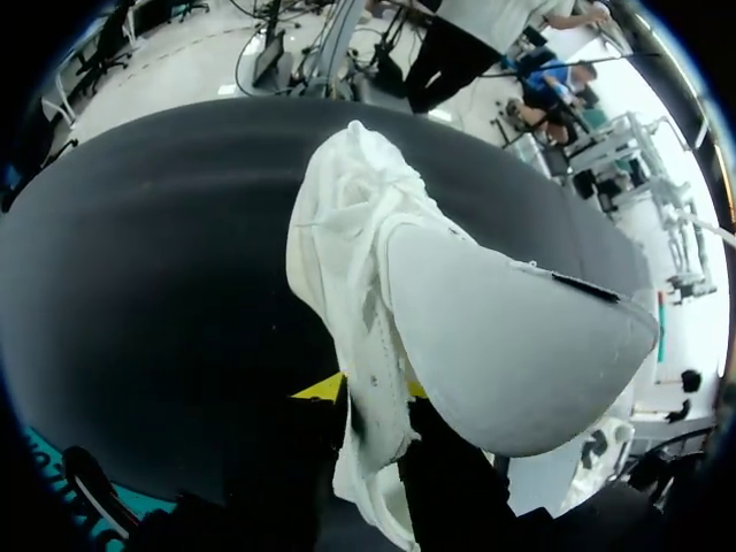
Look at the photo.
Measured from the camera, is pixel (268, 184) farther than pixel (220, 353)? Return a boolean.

True

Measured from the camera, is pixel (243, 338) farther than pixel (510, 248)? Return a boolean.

False

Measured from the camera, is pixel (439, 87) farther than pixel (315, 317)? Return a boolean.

True

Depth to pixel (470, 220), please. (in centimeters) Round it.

23

